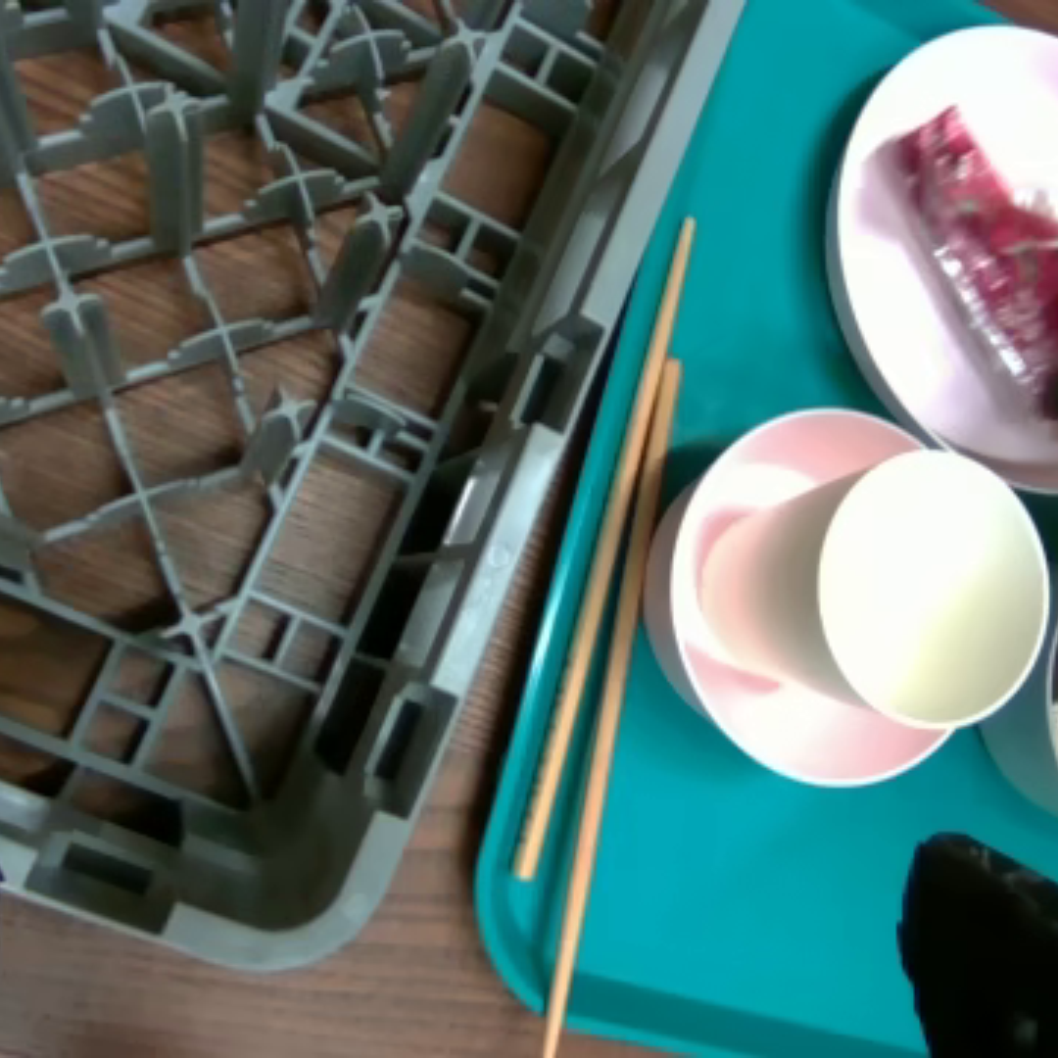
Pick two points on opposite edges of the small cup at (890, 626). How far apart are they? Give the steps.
Actual span ≈ 7.2 cm
Edges: (835, 479), (928, 726)
Span in the image = √((928 − 835)² + (726 − 479)²) = 264 px
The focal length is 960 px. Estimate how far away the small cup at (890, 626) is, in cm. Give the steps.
Depth = focal length × actual span / span in the image = 960 × 7.2 / 264 = 26.2 cm
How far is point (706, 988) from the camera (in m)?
0.33
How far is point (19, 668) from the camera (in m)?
0.28
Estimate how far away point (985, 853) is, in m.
0.09
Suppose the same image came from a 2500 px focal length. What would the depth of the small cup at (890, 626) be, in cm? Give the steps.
Depth = focal length × actual span / span in the image = 2500 × 7.2 / 264 = 68.2 cm
